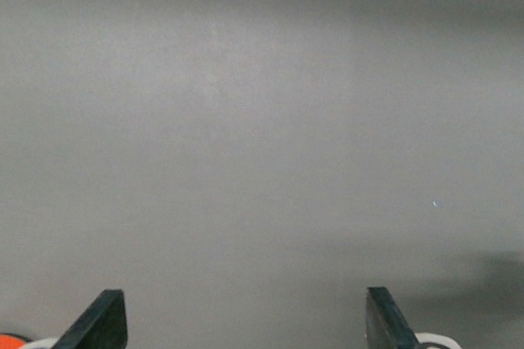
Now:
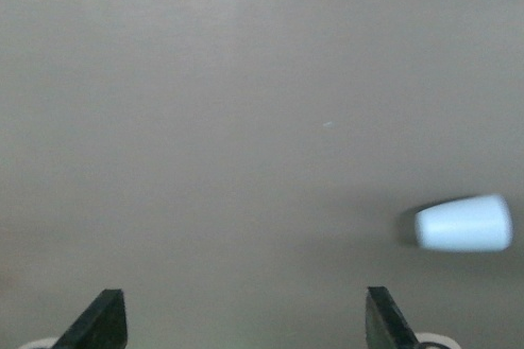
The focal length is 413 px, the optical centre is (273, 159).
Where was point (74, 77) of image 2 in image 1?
[190, 162]
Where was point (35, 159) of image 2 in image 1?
[145, 241]
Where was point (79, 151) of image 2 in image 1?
[189, 232]
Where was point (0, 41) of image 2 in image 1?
[120, 128]
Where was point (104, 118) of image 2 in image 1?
[217, 200]
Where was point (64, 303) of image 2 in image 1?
out of view
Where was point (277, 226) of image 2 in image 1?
hidden
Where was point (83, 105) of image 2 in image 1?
[197, 188]
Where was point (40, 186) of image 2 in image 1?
[148, 267]
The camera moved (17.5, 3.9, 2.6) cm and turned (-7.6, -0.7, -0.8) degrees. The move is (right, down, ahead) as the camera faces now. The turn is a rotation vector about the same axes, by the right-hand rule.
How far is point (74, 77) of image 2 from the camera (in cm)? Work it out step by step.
Match in image 1: (190, 162)
Lens distortion: small
Corrected for the turn = (190, 162) rotated by (7.6, 0.7, 0.8) degrees = (195, 106)
Disparity in x = 195 - 74 = 121 px
Pixels from centre = 195 - 273 = -78 px
Depth = (focal length × move right - pixels from centre × move ahead) / disparity = (413 × 17.5 - (-78) × 2.6) / 121 = (7227.5 - (-202.8)) / 121 = 7430.3 / 121 = 61.4 cm
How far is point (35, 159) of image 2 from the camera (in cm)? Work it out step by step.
Match in image 1: (145, 241)
Lens distortion: small
Corrected for the turn = (145, 241) rotated by (7.6, 0.7, 0.8) degrees = (152, 183)
Disparity in x = 152 - 35 = 117 px
Pixels from centre = 152 - 273 = -121 px
Depth = (focal length × move right - pixels from centre × move ahead) / disparity = (413 × 17.5 - (-121) × 2.6) / 117 = (7227.5 - (-314.6)) / 117 = 7542.1 / 117 = 64.5 cm
